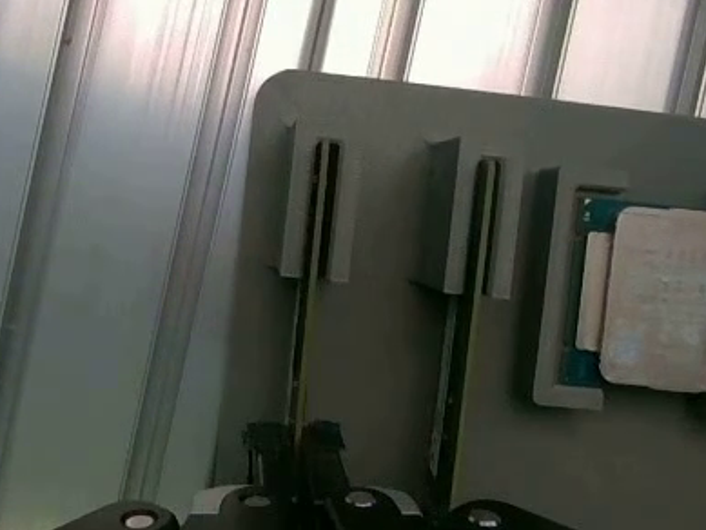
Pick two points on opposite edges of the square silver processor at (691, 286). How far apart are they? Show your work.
True size: about 4.3 cm
Edges: (680, 391), (700, 210)
Size in pixels = sqrt((700 - 680)^2 + (391 - 210)^2) = 182 px
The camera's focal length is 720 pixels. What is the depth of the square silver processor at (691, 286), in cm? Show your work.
Depth = focal length * true size / size in pixels = 720 * 4.3 / 182 = 17.0 cm
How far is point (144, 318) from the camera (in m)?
0.185
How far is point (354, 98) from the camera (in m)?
0.179
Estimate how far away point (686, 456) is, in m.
0.183
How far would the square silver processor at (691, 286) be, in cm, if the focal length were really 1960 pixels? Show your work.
Depth = focal length * true size / size in pixels = 1960 * 4.3 / 182 = 46.3 cm
